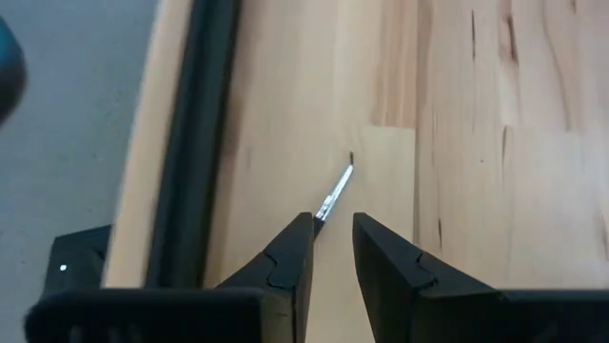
- What depth would a depth sensor at the camera report for the black frame rail located at (195, 143)?
a) 138 mm b) 89 mm
- a
- What depth would a depth sensor at the camera report for the thin silvery brush located at (333, 194)?
a) 92 mm b) 144 mm
- b
- What depth would a depth sensor at the camera report for the spot at (502, 67)?
a) 242 mm b) 587 mm c) 376 mm d) 155 mm
- d
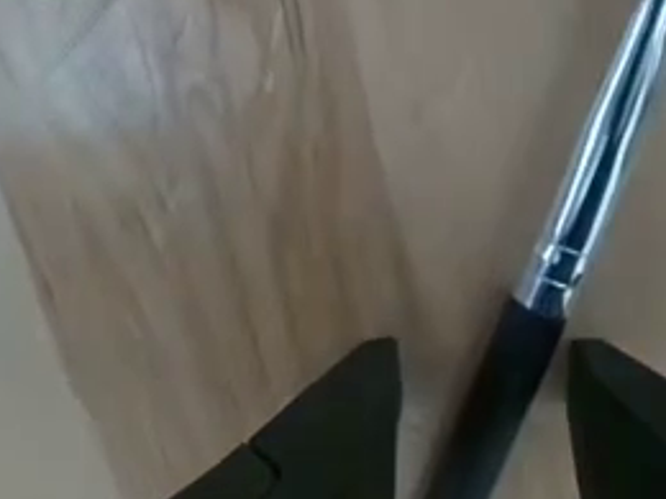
- What depth would a depth sensor at the camera report for the thin brush located at (600, 152)?
a) 99 mm b) 52 mm
- a
- What depth would a depth sensor at the camera report for the spot at (398, 331)?
a) 108 mm b) 220 mm
- a
- What depth would a depth sensor at the camera report for the spot at (254, 387)?
a) 111 mm b) 72 mm c) 46 mm d) 30 mm
- a
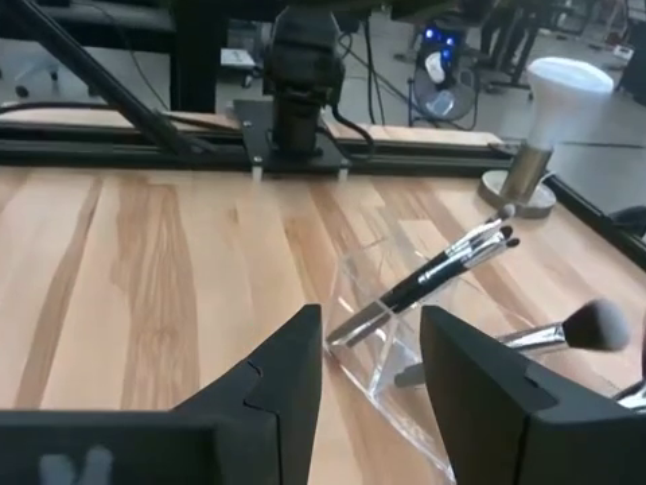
- What depth would a depth sensor at the camera report for the cup located at (389, 342)?
a) 311 mm b) 649 mm
- a
- What depth would a depth sensor at the camera report for the spot at (314, 54)?
a) 176 mm b) 459 mm c) 284 mm d) 109 mm
- b
- What depth would a depth sensor at the camera report for the spot at (529, 26)?
a) 8386 mm b) 3952 mm
- b
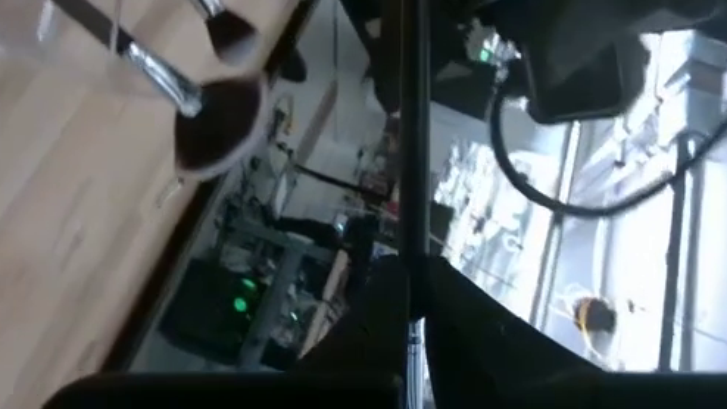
- What depth would a depth sensor at the camera report for the spot at (695, 378)?
a) 108 mm b) 36 mm c) 62 mm
- b
- What depth would a depth sensor at the camera report for the spot at (203, 272)?
a) 2812 mm b) 5900 mm
- a
- What depth would a depth sensor at the camera report for the spot at (87, 267)?
a) 93 mm b) 46 mm c) 189 mm d) 383 mm
- d
